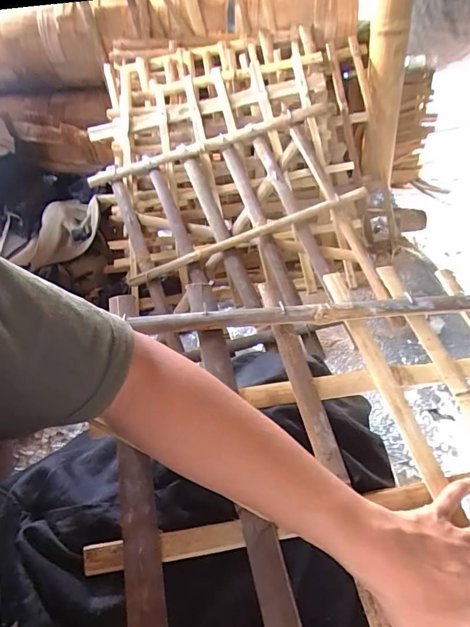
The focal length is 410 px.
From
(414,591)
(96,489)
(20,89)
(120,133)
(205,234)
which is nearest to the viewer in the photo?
(414,591)

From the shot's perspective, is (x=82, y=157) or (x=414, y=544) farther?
(x=82, y=157)

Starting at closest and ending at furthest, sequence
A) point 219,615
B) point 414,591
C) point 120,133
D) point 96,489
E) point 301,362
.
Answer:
1. point 414,591
2. point 219,615
3. point 96,489
4. point 301,362
5. point 120,133

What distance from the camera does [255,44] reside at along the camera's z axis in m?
0.957

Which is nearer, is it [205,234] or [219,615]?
[219,615]

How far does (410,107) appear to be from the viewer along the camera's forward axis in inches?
40.99

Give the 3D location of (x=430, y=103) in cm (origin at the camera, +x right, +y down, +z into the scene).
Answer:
(52.2, -56.2, 108.5)

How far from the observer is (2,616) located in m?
0.318

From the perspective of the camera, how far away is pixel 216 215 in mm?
832

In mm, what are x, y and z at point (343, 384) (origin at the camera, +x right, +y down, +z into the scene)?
(117, 76, 439)

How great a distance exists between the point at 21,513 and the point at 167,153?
733 millimetres

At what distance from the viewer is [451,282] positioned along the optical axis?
0.550 m

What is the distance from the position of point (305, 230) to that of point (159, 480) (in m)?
0.573

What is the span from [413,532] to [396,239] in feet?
2.460

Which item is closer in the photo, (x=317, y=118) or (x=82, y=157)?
(x=317, y=118)

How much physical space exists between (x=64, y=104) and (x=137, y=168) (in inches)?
19.28

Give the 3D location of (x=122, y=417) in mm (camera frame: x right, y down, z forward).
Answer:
(-91, 84, 331)

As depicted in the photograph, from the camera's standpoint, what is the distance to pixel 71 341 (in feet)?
0.934

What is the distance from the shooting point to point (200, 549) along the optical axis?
33.3cm

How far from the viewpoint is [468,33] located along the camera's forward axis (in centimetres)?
154.4

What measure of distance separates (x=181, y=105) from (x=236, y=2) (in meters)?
0.328

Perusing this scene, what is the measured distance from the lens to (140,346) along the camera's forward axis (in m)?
0.336

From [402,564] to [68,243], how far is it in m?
0.838
